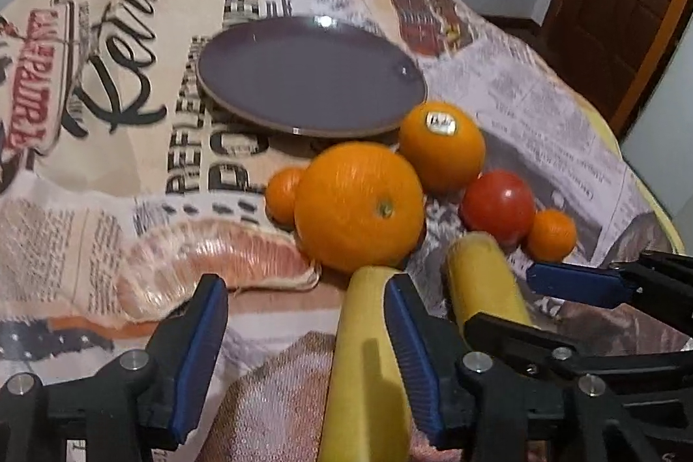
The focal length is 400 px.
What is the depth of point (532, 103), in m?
0.380
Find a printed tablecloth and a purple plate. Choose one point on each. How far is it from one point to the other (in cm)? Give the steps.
Printed tablecloth: at (0, 179), depth ≈ 23.3 cm
Purple plate: at (310, 78), depth ≈ 33.7 cm
Gap in the image plane ≈ 24.5 cm
Depth gap = 33.7 - 23.3 = 10.4 cm
Straight-line distance = √(gap in the image plane² + depth gap²) = √(24.5² + 10.4²) = 26.6 cm
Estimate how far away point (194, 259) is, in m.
0.192
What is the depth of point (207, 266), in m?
0.192
